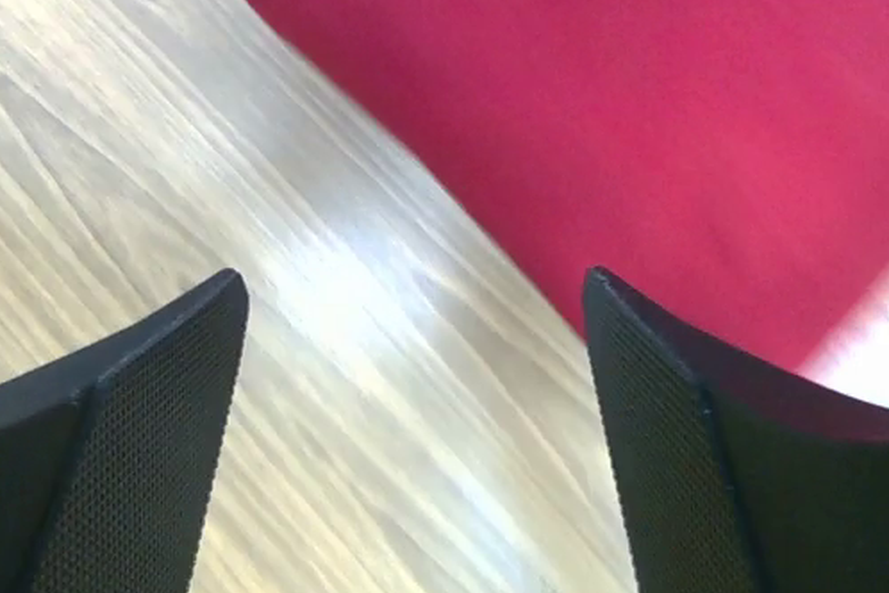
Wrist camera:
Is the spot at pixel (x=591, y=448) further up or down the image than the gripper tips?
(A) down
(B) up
(A)
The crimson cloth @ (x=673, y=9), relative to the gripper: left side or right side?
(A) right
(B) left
(A)
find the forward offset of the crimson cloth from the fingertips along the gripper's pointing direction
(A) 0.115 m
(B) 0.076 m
(A)
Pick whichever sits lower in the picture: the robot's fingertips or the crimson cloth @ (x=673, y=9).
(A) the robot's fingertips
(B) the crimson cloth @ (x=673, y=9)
(A)
